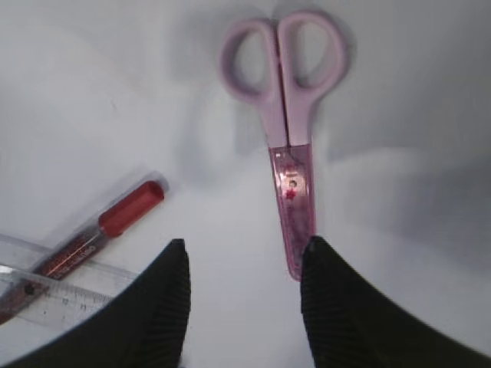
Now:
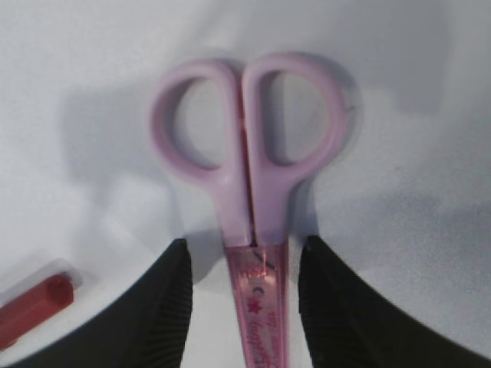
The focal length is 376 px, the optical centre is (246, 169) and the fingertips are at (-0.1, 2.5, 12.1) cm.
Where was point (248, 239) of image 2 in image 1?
[284, 141]
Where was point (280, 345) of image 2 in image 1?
[309, 223]
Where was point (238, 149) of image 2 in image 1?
[276, 77]
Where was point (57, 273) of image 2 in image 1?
[153, 180]
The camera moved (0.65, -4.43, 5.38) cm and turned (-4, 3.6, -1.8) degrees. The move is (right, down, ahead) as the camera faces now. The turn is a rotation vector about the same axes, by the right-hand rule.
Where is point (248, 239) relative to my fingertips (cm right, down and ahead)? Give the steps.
In image 1: (284, 141)
Lens distortion: small
Without the rotation = (284, 141) rotated by (4, -3.6, 1.8) degrees = (262, 115)
Disparity in y = 115 − 239 = -124 px
Pixels from centre = 115 − 169 = -54 px
Depth = (focal length × move down − pixels from centre × move ahead) ÷ disparity = (376 × (-4.43) − (-54) × 5.38) ÷ (-124) = (-1665.68 − (-290.52)) ÷ (-124) = -1375.16 ÷ (-124) = 11.1 cm
Right of the camera = (x − centre x) × depth ÷ focal length = (248 − 246) × 11.1 ÷ 376 = 0.1 cm
Down from the camera = (y − centre y) × depth ÷ focal length = (239 − 169) × 11.1 ÷ 376 = 2.1 cm
From the fingertips = (right, down, depth) − fingertips = (0.1, 2.1, 11.1) − (-0.1, 2.5, 12.1) = (0.2, -0.4, -1.0) cm
Between the fingers? yes
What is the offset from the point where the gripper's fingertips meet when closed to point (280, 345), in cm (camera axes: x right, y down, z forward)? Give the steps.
In image 1: (309, 223)
Lens distortion: small
Without the rotation = (309, 223) rotated by (4, -3.6, 1.8) degrees = (283, 198)
Disparity in y = 198 − 345 = -147 px
Pixels from centre = 198 − 169 = 29 px
Depth = (focal length × move down − pixels from centre × move ahead) ÷ disparity = (376 × (-4.43) − 29 × 5.38) ÷ (-147) = (-1665.68 − 156.02) ÷ (-147) = -1821.7 ÷ (-147) = 12.4 cm
Right of the camera = (x − centre x) × depth ÷ focal length = (280 − 246) × 12.4 ÷ 376 = 1.1 cm
Down from the camera = (y − centre y) × depth ÷ focal length = (345 − 169) × 12.4 ÷ 376 = 5.8 cm
From the fingertips = (right, down, depth) − fingertips = (1.1, 5.8, 12.4) − (-0.1, 2.5, 12.1) = (1.2, 3.3, 0.3) cm
Between the fingers? no
